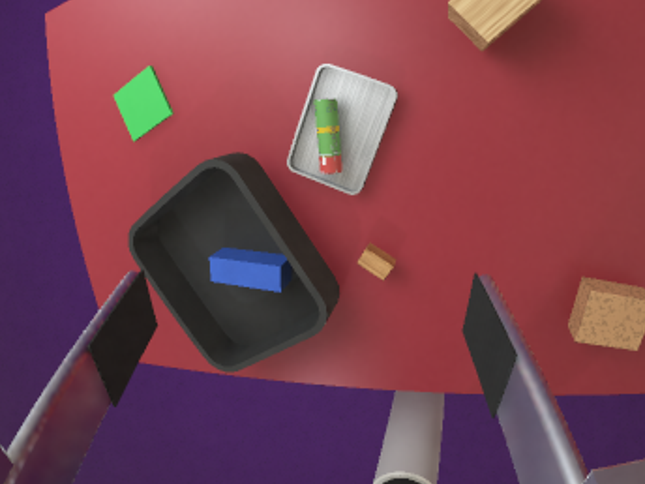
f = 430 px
Camera distance of the battery near column 329, row 136 in cm?
Roughly 38 cm.
Depth reading at the surface at column 257, row 74 in cm?
Roughly 41 cm.
Find the depth of the tray near column 357, row 126. [cm]
Roughly 39 cm.
